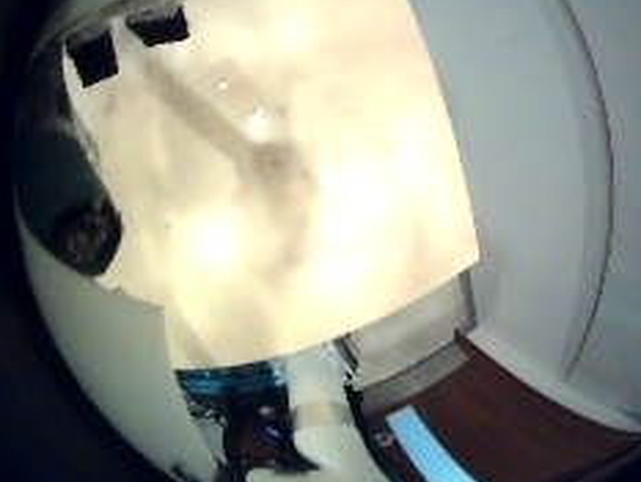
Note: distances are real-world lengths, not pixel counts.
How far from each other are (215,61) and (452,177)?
409 millimetres

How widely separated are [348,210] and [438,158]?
6.65 inches

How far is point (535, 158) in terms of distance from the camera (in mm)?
390

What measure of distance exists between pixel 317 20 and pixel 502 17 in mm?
647

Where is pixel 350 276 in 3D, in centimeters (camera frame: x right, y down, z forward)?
(4.3, 5.4, 31.7)

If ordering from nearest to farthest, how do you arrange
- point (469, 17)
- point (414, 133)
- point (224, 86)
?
point (224, 86) → point (414, 133) → point (469, 17)

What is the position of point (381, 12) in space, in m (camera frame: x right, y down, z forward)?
(0.068, -0.351, 0.182)

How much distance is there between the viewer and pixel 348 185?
0.274 m

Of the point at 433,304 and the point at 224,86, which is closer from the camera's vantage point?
the point at 224,86

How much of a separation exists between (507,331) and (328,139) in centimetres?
147.2

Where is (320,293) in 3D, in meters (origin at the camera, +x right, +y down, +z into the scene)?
(-0.002, 0.078, 0.322)

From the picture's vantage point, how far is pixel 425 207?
0.293 metres

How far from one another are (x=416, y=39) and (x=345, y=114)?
0.192 m

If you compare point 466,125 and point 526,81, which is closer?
point 526,81

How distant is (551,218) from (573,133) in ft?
1.050

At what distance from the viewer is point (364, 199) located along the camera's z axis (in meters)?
0.282

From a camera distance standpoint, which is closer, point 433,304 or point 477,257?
point 477,257

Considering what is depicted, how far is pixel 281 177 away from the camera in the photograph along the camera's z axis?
0.266 meters

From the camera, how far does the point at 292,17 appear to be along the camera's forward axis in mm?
189

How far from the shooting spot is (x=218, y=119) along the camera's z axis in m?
0.238

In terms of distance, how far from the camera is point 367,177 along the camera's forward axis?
0.272 m

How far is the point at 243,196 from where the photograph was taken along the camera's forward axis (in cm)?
27.2

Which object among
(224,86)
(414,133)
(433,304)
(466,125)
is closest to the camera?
(224,86)
